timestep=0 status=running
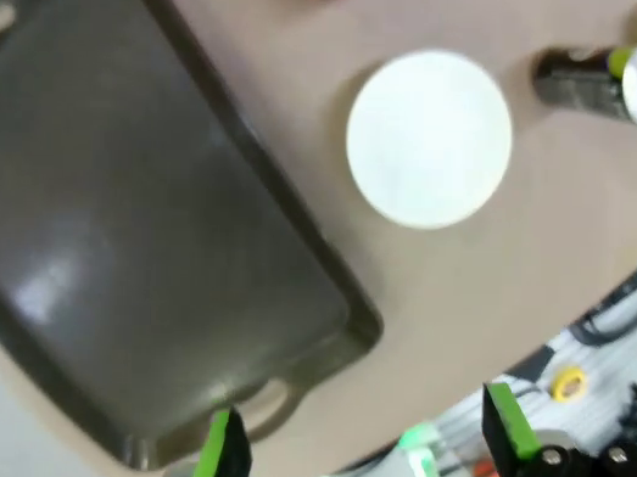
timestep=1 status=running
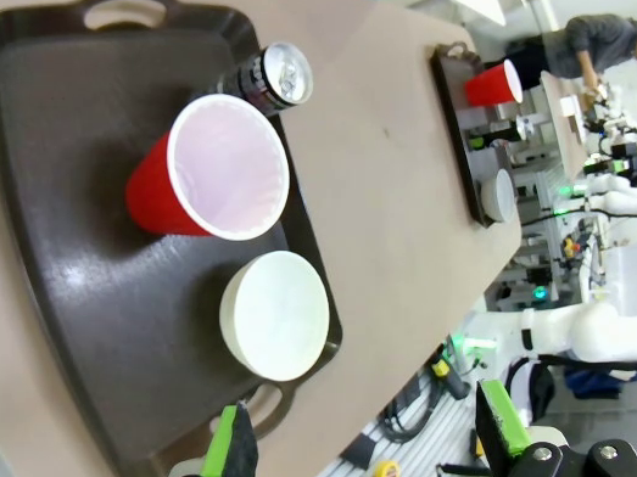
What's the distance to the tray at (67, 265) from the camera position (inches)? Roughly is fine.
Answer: 11 inches
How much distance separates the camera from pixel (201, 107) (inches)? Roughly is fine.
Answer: 11 inches
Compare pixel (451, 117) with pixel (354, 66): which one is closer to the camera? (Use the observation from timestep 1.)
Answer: pixel (354, 66)
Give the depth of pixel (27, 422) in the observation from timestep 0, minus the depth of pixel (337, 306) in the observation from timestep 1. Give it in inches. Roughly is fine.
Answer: -6 inches
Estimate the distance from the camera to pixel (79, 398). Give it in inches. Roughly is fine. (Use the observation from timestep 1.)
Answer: 11 inches
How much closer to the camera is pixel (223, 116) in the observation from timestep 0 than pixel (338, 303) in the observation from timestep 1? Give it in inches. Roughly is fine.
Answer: 9 inches
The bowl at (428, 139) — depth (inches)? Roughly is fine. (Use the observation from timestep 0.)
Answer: 11 inches
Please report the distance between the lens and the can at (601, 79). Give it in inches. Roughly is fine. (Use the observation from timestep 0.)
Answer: 9 inches
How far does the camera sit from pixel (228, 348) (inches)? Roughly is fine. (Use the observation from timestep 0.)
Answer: 14 inches
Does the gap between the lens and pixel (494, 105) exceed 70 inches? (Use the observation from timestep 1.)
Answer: no
